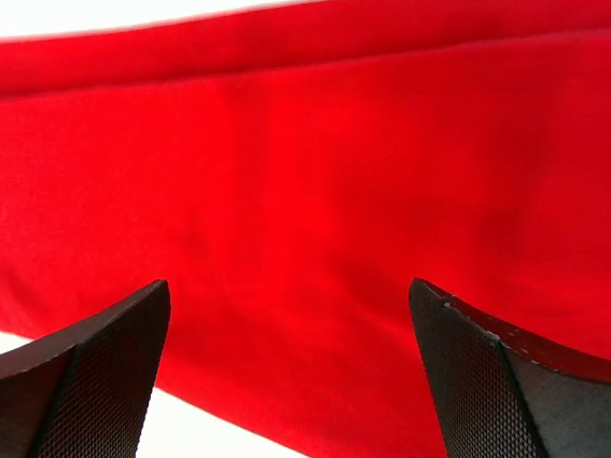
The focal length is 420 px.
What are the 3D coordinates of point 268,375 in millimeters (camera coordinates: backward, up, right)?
(-243, -85, -21)

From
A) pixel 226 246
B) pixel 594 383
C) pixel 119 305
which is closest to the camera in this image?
pixel 594 383

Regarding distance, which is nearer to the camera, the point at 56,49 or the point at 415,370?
the point at 415,370

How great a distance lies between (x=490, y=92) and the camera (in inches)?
7.27

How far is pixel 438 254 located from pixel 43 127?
268 mm

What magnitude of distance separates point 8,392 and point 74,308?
0.262 meters

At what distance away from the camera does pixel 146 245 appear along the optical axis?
0.265m

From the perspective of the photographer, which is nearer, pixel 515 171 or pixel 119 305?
pixel 119 305

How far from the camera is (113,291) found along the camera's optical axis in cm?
28.1

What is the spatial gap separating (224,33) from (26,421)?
0.213m

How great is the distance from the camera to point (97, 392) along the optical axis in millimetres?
93

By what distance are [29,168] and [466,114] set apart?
28.7 cm

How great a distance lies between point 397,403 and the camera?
0.697 ft

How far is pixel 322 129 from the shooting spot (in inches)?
8.34

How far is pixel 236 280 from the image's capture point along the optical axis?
24.5 cm

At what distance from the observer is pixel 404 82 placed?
0.643 feet

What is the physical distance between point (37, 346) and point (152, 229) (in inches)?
7.05

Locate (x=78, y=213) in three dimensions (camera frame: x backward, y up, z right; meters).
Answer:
(-0.283, 0.010, -0.156)

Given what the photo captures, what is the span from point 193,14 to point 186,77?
3.4 centimetres

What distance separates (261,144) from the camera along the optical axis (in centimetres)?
22.6

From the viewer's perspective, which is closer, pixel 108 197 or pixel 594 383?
pixel 594 383

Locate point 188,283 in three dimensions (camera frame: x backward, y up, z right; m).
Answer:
(-0.256, -0.034, -0.072)

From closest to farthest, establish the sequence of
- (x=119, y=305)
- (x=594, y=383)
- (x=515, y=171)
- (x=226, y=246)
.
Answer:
(x=594, y=383), (x=119, y=305), (x=515, y=171), (x=226, y=246)
